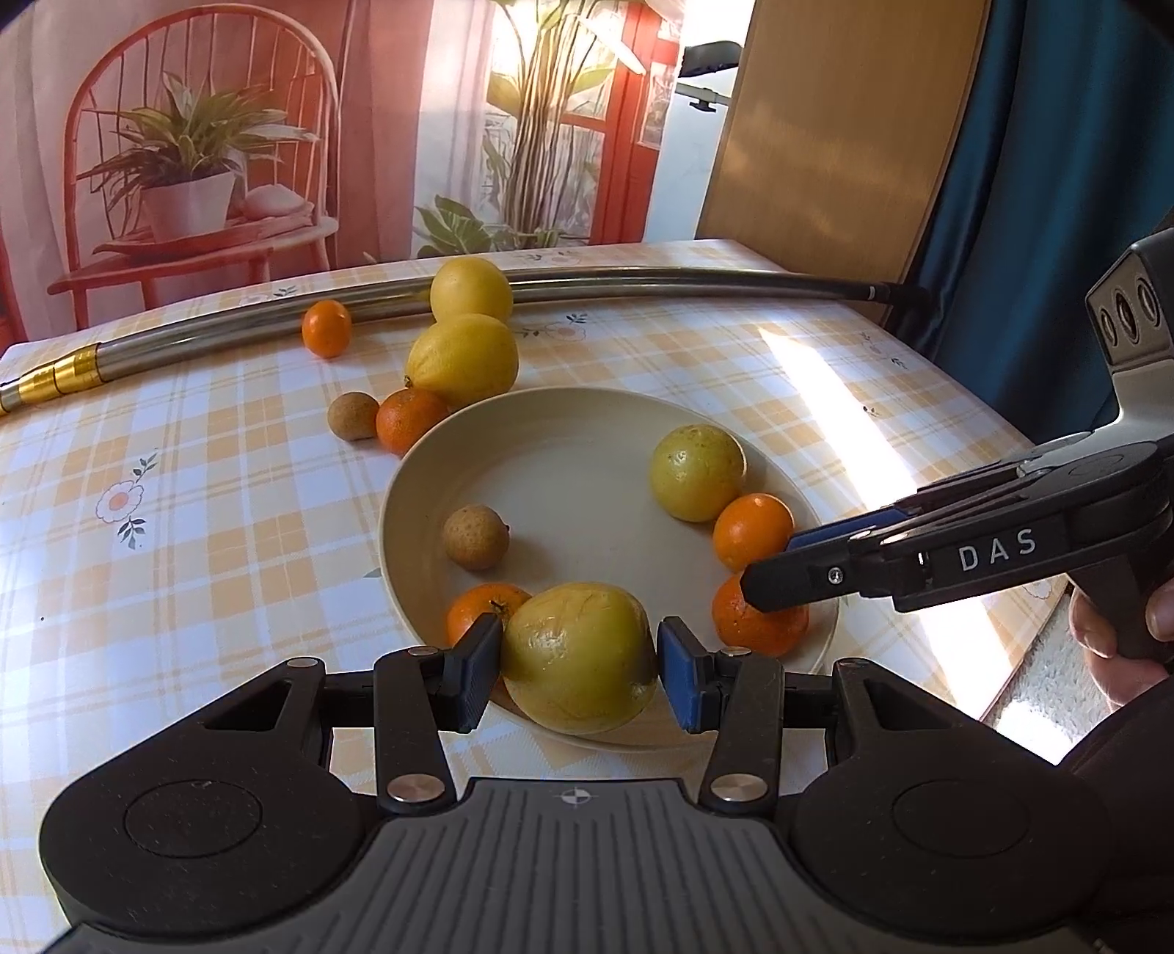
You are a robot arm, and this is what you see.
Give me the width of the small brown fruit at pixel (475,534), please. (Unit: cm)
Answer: I'd estimate 2.6 centimeters.
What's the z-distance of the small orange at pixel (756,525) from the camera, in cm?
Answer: It's 22.7 centimeters away.
